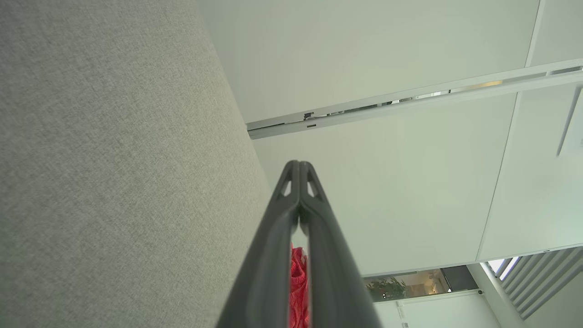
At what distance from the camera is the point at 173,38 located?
25.4 centimetres

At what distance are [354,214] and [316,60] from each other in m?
0.72

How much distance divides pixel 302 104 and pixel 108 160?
70.3cm

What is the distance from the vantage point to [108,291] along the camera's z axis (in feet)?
0.48

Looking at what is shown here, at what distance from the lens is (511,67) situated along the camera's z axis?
70.9cm

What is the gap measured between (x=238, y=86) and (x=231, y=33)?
166 millimetres

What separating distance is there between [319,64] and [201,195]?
627mm

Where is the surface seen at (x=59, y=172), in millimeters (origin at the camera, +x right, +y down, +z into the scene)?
(-140, 10, 128)

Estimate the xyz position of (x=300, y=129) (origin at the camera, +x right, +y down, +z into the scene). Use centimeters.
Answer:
(3.8, -10.3, 86.0)

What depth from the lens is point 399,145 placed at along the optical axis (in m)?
0.87

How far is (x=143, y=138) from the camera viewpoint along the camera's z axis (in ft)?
0.62

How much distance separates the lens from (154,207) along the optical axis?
0.19m

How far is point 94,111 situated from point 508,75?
106.8 cm

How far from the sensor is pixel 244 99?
0.81 meters

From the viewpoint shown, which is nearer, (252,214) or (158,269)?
(158,269)

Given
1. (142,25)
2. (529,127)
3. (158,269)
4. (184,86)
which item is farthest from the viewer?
(529,127)

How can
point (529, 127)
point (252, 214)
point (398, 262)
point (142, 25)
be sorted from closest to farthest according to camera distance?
point (142, 25), point (252, 214), point (529, 127), point (398, 262)

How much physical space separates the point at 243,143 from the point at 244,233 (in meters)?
0.16

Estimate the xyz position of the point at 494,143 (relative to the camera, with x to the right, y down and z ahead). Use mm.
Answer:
(797, -48, 844)

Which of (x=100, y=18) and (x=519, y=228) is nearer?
(x=100, y=18)

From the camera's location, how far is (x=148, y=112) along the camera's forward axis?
20.0 centimetres

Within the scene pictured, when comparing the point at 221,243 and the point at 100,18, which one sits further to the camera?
the point at 221,243

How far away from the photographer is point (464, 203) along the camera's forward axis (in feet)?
3.29
